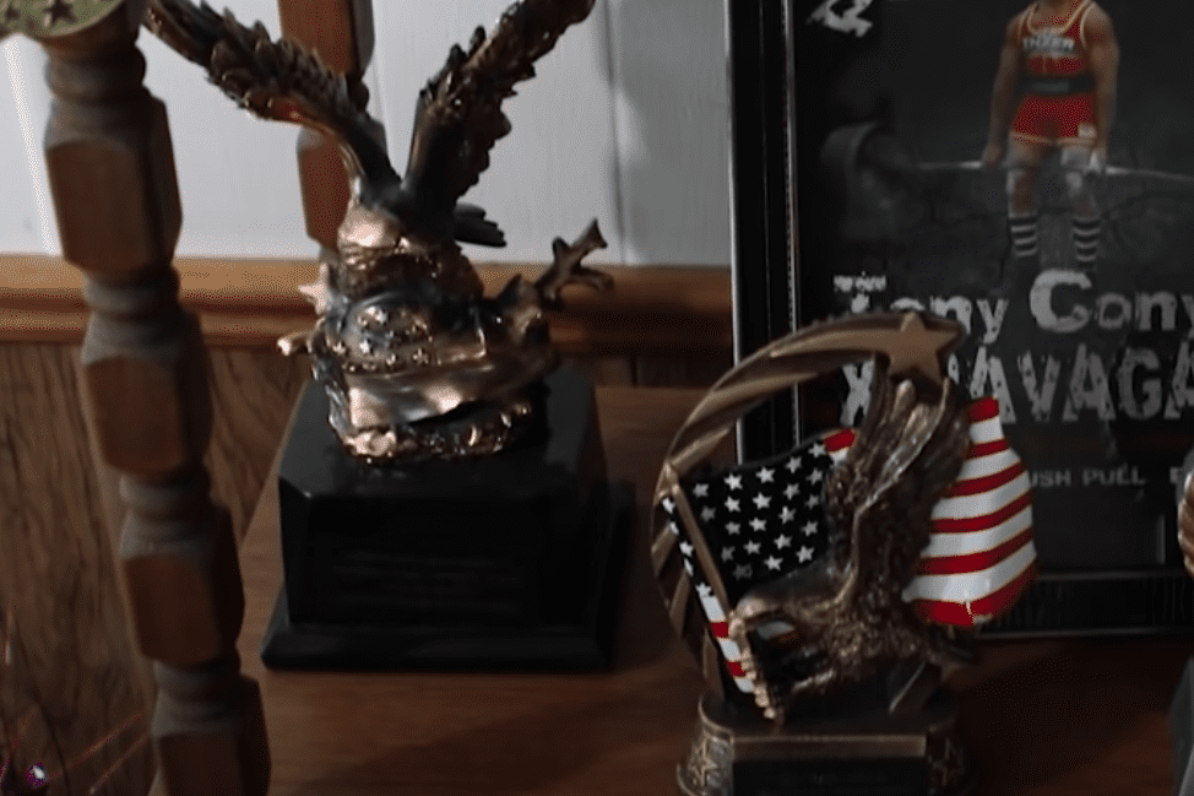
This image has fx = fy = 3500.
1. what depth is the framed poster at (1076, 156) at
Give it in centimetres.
122.7cm.
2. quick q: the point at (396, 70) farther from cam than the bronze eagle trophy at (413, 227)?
Yes
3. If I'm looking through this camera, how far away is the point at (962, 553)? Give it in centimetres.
114.4cm from the camera.
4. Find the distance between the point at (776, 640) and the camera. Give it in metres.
1.154m or so.
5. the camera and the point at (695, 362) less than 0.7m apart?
No
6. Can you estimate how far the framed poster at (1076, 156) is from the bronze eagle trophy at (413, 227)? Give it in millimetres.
It's about 231mm.
